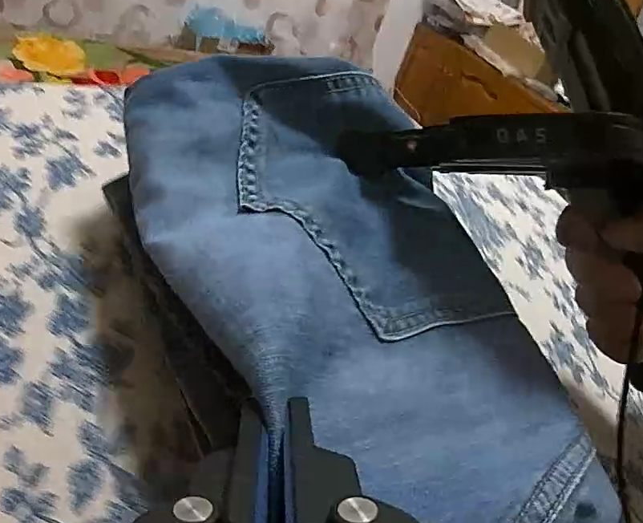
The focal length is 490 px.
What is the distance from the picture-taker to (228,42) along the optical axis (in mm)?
1648

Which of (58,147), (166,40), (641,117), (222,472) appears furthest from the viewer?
(166,40)

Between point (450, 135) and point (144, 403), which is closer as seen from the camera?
point (144, 403)

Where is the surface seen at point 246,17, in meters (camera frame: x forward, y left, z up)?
(1.797, 0.277, 0.973)

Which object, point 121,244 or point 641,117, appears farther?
point 121,244

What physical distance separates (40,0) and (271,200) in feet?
6.18

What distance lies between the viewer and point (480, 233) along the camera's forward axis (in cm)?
37.2

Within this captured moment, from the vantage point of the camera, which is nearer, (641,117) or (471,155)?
(641,117)

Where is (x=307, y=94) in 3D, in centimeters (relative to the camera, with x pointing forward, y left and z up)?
(21.5, 0.5, 7.5)

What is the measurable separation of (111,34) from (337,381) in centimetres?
193.7

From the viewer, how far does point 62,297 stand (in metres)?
0.18

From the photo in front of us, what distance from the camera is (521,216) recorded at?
0.44m

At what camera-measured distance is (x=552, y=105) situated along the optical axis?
153.1 cm

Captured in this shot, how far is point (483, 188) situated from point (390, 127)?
0.27 m

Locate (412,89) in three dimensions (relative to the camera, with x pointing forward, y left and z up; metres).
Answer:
(2.106, -0.412, 0.764)

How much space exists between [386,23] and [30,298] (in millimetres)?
2160

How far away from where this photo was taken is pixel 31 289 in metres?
0.18

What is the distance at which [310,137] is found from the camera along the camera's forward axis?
20.6 cm

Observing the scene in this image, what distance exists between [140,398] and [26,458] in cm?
4.8

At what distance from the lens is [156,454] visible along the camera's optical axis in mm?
149

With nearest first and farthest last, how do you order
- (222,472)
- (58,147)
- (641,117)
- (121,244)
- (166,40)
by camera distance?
(222,472), (641,117), (121,244), (58,147), (166,40)

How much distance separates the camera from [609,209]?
0.585 ft

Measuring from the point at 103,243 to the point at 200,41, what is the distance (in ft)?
5.32
